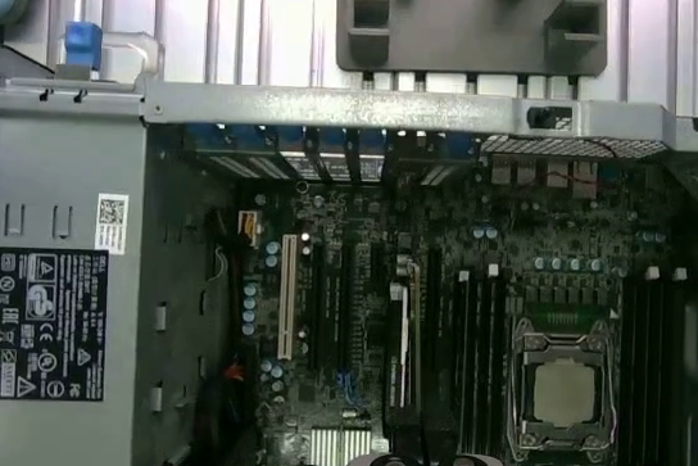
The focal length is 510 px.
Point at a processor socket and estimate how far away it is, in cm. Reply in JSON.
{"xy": [562, 389], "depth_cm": 35.9}
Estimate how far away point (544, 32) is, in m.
0.386
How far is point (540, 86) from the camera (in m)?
0.391
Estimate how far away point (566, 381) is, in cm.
35.9
